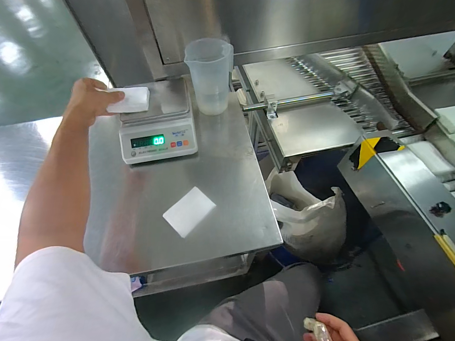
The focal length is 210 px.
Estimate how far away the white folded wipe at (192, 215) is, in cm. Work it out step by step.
Edges: (205, 194), (172, 227)
True size ≈ 10.6 cm
Size in pixels = sqrt((205 - 172)^2 + (227 - 194)^2) = 47 px
Depth = focal length * true size / size in pixels = 210 * 10.6 / 47 = 47.4 cm
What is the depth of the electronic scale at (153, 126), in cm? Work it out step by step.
Edges: (148, 83), (161, 160)
True size ≈ 21.6 cm
Size in pixels = sqrt((161 - 148)^2 + (160 - 83)^2) = 78 px
Depth = focal length * true size / size in pixels = 210 * 21.6 / 78 = 58.2 cm
